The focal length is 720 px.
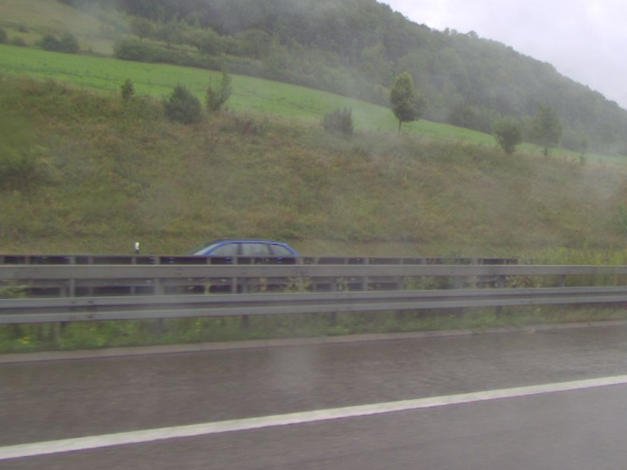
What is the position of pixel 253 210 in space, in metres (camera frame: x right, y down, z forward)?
(-2.99, -1.17, 36.93)

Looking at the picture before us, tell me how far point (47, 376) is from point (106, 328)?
97 cm

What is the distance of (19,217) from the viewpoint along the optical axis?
30922mm

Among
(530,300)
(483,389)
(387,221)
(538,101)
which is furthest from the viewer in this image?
(538,101)

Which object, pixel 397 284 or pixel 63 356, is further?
pixel 397 284

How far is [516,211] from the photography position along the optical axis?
47782 mm

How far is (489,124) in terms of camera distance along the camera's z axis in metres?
60.9

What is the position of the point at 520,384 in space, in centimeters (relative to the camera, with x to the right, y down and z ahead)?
(222, 154, 758)

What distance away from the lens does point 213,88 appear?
50395 millimetres

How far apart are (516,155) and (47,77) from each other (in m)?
36.4

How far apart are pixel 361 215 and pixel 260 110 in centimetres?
1737

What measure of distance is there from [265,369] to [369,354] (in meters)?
1.85

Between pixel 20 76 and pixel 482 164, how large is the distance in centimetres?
3229

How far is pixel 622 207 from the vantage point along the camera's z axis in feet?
164

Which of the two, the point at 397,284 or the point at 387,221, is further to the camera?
the point at 387,221

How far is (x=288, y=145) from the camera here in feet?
156

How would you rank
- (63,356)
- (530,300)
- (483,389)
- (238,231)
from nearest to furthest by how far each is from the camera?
1. (483,389)
2. (63,356)
3. (530,300)
4. (238,231)

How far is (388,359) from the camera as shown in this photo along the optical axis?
12.1 m

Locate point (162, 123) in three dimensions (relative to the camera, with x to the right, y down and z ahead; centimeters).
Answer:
(-910, -647, 4437)

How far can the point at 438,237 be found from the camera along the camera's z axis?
41.0m

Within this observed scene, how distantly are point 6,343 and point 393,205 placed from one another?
34825 mm

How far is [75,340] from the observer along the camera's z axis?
9882 mm

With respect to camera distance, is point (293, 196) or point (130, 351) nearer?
point (130, 351)
